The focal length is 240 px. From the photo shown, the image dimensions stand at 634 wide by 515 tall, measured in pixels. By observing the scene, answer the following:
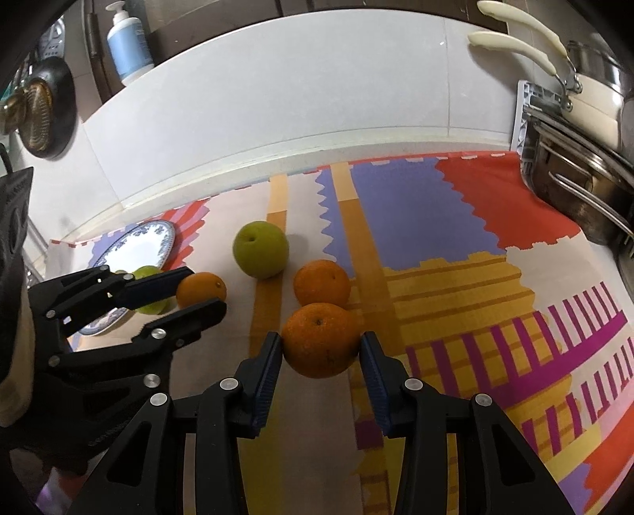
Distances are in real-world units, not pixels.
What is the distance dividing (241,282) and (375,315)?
0.409 feet

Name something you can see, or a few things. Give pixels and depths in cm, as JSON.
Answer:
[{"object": "plate", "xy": [165, 237], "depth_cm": 28.7}]

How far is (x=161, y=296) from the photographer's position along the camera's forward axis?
13.7 centimetres

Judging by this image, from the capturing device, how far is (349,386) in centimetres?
14.3

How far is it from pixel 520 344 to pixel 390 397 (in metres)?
0.141

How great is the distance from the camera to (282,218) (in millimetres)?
279

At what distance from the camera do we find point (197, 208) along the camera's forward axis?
0.332m

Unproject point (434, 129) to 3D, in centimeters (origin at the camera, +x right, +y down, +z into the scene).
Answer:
(16.9, -21.3, 29.0)

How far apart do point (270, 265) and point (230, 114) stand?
0.238 m

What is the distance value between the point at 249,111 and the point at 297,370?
0.319 meters

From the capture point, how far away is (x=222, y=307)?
0.450 feet

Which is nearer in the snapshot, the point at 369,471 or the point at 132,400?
the point at 132,400

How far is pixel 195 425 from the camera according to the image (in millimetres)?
61

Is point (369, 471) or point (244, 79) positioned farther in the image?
point (244, 79)

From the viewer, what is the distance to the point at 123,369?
7.1cm

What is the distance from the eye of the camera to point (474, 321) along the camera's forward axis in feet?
0.508

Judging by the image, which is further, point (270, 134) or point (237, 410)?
point (270, 134)

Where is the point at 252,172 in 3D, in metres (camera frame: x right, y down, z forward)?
(-0.099, -0.146, 0.323)
